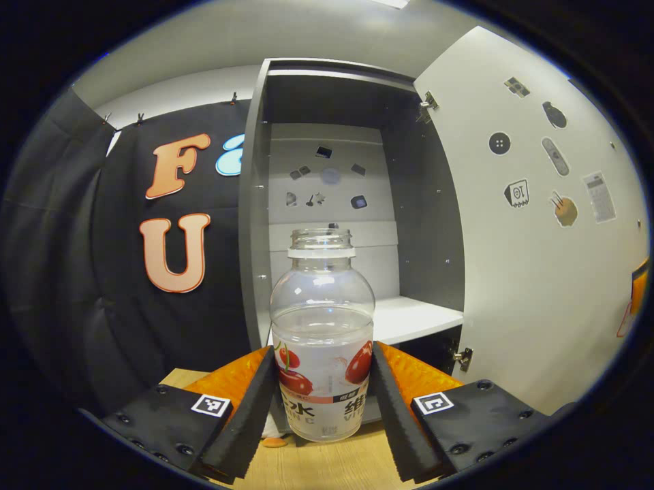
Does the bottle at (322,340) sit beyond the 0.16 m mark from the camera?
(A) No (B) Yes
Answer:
A
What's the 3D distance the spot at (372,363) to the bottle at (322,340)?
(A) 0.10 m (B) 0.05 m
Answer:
B
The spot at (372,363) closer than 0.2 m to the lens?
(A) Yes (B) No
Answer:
A
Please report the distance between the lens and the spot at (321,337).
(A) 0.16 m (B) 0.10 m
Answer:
B
